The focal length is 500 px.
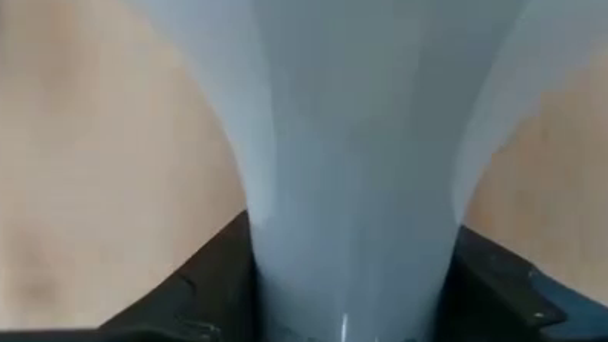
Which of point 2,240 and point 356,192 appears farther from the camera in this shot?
point 2,240

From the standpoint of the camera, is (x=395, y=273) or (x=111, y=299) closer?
(x=395, y=273)

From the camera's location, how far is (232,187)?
0.449 feet

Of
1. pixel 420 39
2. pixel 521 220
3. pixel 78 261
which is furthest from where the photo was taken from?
pixel 78 261

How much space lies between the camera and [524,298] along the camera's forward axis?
0.224 ft

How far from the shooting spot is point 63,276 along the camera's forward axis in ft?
0.482

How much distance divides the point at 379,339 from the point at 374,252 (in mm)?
17

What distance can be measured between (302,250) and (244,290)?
0.036ft

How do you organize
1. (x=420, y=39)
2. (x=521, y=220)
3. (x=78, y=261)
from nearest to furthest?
(x=420, y=39) → (x=521, y=220) → (x=78, y=261)

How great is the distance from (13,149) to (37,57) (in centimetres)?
2.9

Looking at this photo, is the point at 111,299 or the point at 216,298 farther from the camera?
the point at 111,299

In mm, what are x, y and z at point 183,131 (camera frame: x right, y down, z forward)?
(-34, -11, 139)

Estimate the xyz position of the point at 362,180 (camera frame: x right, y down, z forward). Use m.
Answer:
(0.007, 0.001, 0.064)

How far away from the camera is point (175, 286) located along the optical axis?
0.231 feet

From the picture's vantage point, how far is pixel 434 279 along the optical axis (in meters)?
0.077

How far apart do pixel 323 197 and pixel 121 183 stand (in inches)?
3.71

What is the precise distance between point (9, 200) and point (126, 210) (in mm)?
38

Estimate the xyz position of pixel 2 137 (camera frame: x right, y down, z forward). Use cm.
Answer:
(-9.1, -1.0, 14.8)

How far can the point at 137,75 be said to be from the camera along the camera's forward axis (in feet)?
0.459

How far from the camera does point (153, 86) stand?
139 mm

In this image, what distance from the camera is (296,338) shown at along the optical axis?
80 mm

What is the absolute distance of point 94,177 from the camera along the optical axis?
144 millimetres

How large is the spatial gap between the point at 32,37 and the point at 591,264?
0.544 ft
